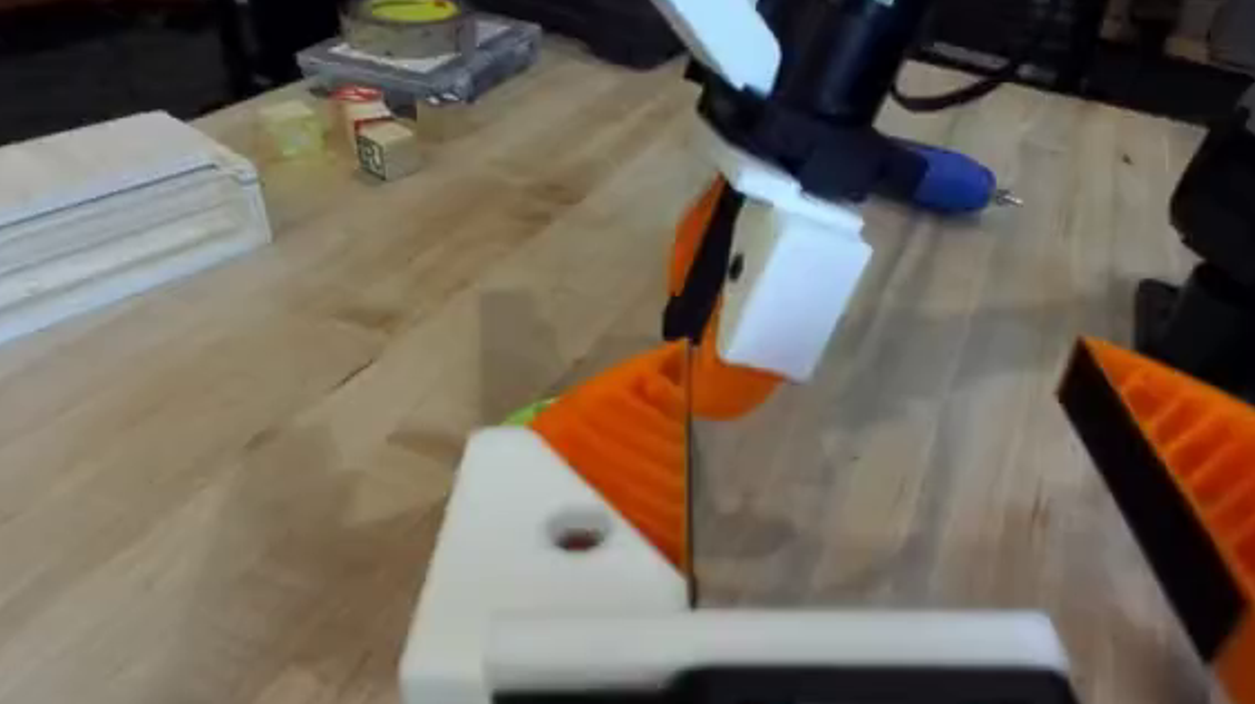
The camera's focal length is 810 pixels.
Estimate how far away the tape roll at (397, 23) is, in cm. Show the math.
Real span ≈ 10.2 cm
Edges: (342, 24), (467, 24)
Span in pixels = 467 − 342 = 125 px
Distance = focal length × real span ÷ span in pixels = 810 × 10.2 ÷ 125 = 66.1 cm
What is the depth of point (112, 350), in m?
0.41
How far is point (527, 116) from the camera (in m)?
0.70
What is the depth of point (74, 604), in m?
0.30
